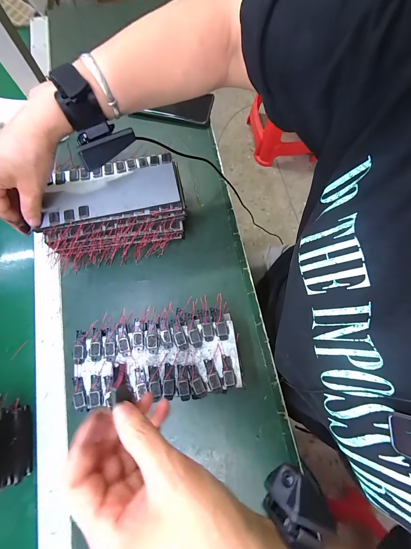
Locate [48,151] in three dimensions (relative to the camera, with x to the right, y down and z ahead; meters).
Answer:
(-0.167, -0.131, 0.255)

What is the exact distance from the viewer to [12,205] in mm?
284

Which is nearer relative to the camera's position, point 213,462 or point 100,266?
point 213,462

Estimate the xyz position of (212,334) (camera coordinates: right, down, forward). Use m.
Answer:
(0.009, 0.075, 0.303)

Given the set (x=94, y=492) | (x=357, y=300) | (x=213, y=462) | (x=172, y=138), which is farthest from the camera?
(x=172, y=138)

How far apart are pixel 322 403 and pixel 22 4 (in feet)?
6.991

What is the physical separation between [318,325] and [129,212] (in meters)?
0.269

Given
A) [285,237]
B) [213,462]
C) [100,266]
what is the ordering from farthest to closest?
[285,237]
[100,266]
[213,462]

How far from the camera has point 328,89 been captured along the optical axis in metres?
0.200

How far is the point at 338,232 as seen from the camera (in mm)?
208

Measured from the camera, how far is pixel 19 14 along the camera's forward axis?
1251 millimetres

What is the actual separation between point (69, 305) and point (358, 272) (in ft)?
1.254

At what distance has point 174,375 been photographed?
0.289 m

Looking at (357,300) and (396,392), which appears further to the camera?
(357,300)

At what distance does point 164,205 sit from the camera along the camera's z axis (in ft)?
1.078

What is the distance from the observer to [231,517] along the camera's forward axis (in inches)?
5.95

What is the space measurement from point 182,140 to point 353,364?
44.6 centimetres

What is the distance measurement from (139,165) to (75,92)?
121mm

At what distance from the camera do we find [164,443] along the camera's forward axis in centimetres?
16.3

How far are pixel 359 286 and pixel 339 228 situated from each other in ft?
0.169

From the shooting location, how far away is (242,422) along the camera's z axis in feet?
1.096

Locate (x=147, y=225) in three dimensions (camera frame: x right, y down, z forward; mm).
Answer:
(-85, -72, 354)

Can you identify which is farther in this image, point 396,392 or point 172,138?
point 172,138
